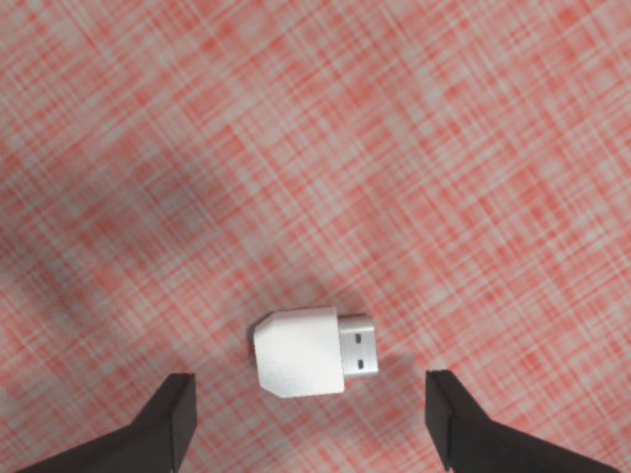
Work out how far the plug seen at <313, 351> is from the camera's viewpoint. Answer: 16.0 cm.
Work out how far the spot at pixel <38, 264> is from the camera's viewpoint. Answer: 16.8 cm.
Work out how far the spot at pixel <224, 161> is from the camera's viewpoint. Answer: 16.2 cm.
